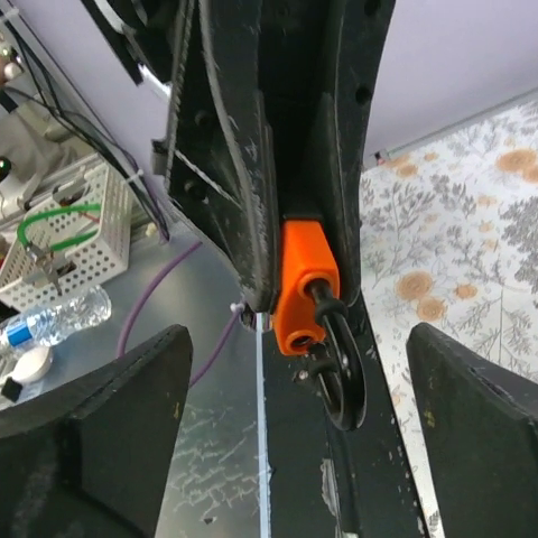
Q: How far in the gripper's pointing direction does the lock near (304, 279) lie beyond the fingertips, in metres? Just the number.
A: 0.013
